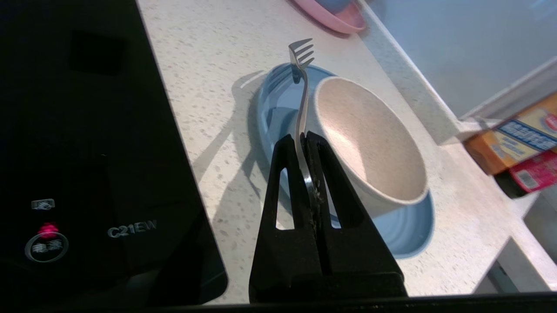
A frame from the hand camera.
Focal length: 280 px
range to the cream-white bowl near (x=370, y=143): 26.9 centimeters
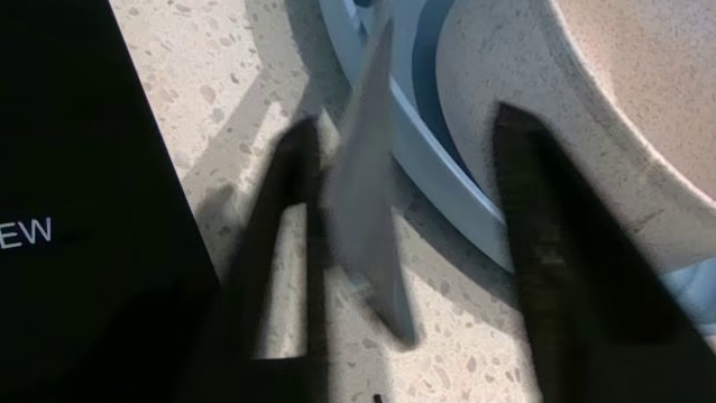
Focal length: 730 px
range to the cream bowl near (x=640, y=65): 25.7 centimeters
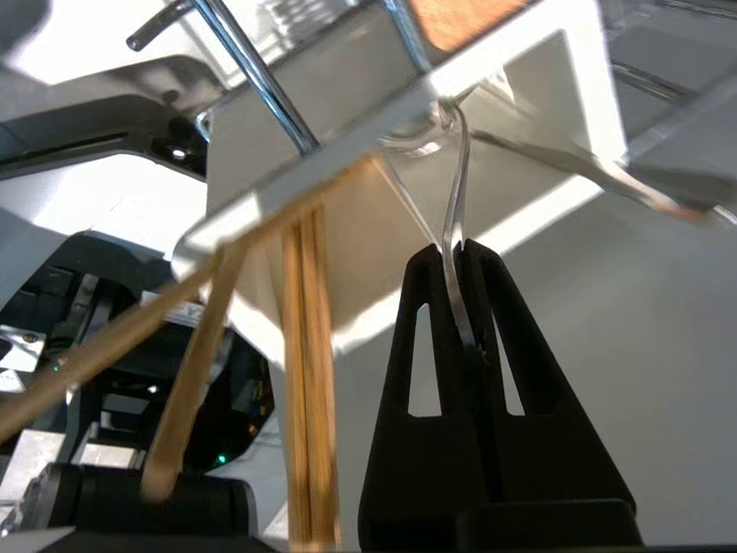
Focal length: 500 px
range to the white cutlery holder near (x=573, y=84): 16.7 centimeters
